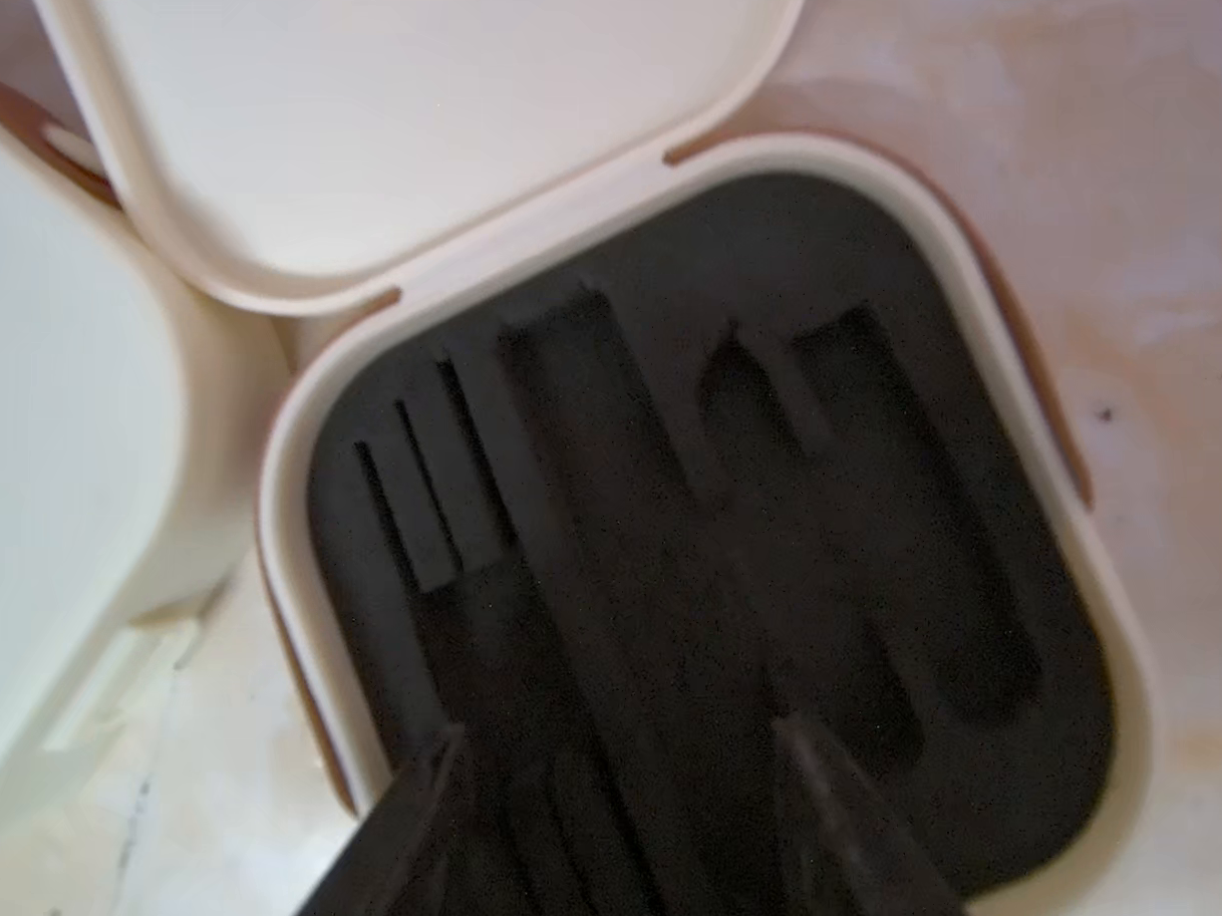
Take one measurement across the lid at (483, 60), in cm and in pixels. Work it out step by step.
Physical span ≈ 11.8 cm
Endpoints: (67, 60), (773, 60)
Span in the image = 773 − 67 = 706 px
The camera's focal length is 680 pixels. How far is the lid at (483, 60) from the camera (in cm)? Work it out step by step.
Depth = focal length × physical span ÷ span in the image = 680 × 11.8 ÷ 706 = 11.4 cm
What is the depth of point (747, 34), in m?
0.114
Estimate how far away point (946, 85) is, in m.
0.114
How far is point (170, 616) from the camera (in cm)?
11.1
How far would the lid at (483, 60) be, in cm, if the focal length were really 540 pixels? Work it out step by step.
Depth = focal length × physical span ÷ span in the image = 540 × 11.8 ÷ 706 = 9.0 cm
